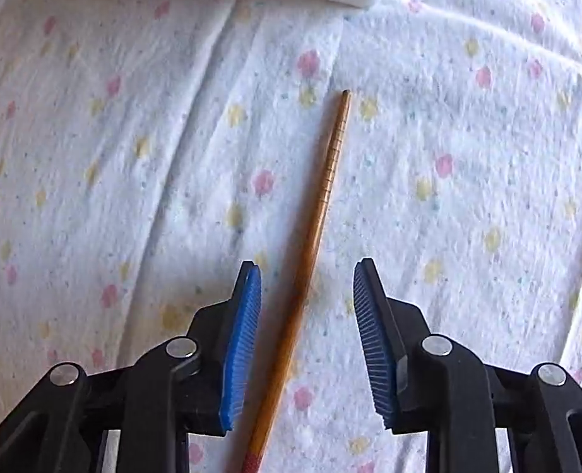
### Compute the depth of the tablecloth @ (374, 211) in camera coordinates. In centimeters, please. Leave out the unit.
14.0

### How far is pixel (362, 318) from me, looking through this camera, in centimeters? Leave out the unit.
11.2

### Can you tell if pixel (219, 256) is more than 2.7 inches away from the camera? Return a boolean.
true

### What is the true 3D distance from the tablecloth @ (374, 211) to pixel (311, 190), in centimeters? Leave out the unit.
2.4

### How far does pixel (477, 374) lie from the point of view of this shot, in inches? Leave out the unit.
2.8

